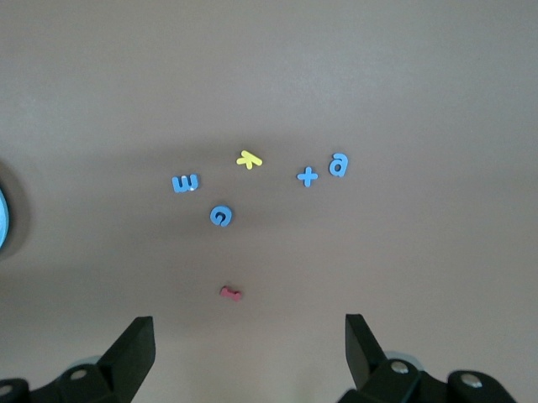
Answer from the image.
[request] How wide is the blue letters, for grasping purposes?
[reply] 34mm
